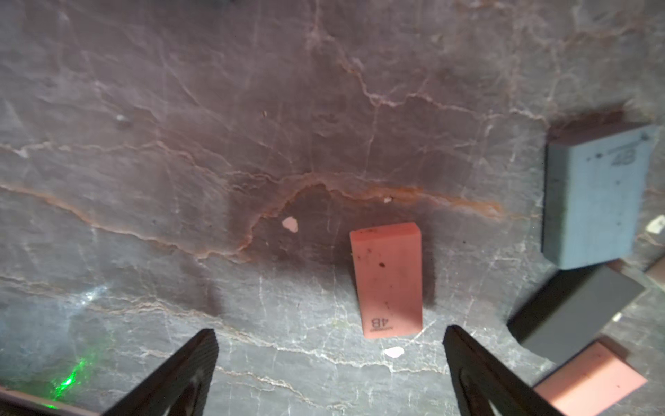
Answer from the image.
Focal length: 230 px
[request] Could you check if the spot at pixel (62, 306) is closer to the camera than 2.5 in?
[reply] No.
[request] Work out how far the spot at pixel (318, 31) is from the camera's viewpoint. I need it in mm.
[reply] Depth: 70 mm.
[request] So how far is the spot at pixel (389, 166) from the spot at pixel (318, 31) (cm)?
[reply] ~4.6 cm
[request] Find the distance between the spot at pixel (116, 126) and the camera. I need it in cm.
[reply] 7.9 cm from the camera.
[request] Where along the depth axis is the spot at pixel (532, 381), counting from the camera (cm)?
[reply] About 12.3 cm from the camera.
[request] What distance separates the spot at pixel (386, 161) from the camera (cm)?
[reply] Close to 8.3 cm.
